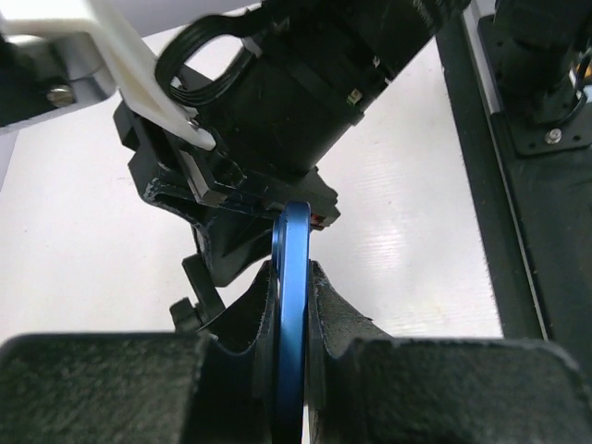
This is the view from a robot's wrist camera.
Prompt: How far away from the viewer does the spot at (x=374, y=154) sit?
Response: 42.6 centimetres

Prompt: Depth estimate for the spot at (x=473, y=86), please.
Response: 42.3 centimetres

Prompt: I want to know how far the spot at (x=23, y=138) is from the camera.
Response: 62.1 centimetres

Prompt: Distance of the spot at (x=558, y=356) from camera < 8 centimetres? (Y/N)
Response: Y

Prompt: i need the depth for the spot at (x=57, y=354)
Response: 3.3 centimetres

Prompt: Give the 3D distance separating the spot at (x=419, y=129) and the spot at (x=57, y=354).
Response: 44.0 centimetres

